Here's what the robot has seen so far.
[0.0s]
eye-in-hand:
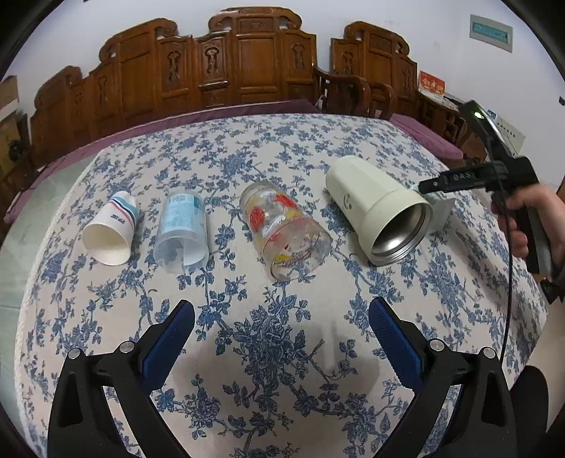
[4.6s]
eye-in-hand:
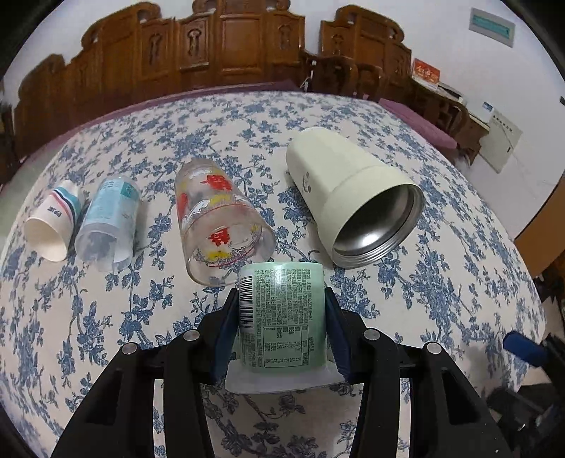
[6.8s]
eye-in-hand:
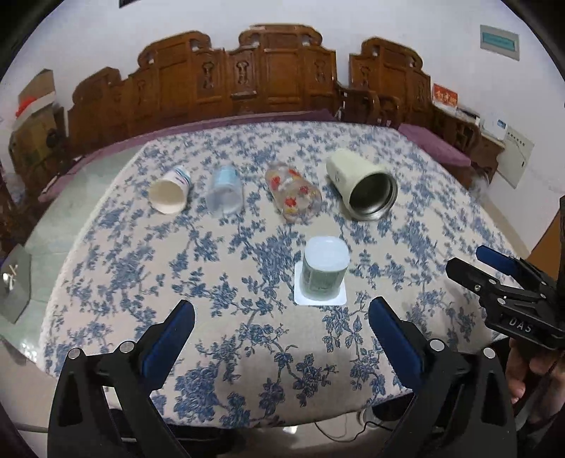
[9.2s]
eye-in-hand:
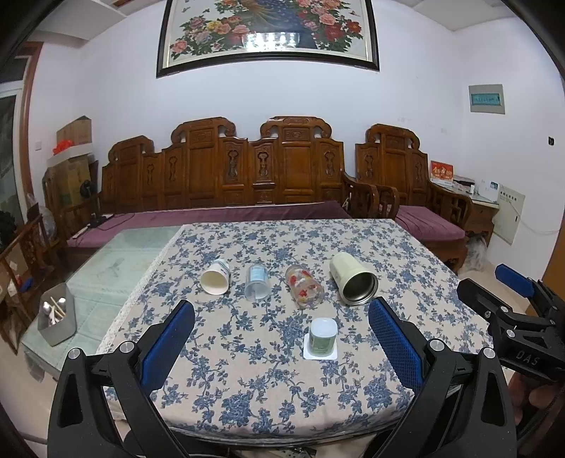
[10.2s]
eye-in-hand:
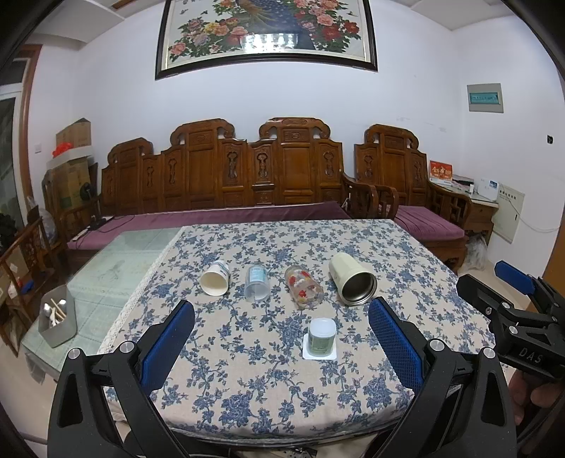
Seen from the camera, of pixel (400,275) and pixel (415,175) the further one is pixel (415,175).
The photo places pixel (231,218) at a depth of 133.9 cm.
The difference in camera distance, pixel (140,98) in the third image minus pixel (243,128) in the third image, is 33.6 cm.
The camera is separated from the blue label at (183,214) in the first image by 20.8 cm.
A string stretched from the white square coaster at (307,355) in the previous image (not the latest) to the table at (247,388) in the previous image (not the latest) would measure 12.5 cm.
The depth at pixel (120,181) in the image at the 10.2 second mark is 146.9 cm.
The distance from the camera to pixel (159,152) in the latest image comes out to 147.8 cm.
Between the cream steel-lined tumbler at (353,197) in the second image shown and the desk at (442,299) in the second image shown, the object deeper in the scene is the desk.
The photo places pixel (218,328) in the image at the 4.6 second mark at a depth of 8.0 cm.
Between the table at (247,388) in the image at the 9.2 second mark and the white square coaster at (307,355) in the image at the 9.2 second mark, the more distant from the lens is the white square coaster.
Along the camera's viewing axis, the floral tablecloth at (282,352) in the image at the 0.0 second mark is 17.4 cm out.
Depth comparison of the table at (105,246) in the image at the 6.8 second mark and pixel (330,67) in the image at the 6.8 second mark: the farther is pixel (330,67) in the image at the 6.8 second mark.
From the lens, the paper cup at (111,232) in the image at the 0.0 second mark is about 19.2 cm away.
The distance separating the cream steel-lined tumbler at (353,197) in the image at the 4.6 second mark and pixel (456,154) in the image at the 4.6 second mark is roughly 127.9 cm.
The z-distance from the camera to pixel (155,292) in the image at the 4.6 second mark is 15.6 cm.
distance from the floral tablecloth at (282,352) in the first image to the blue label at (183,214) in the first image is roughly 16.7 cm
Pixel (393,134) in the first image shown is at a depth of 55.0 cm.
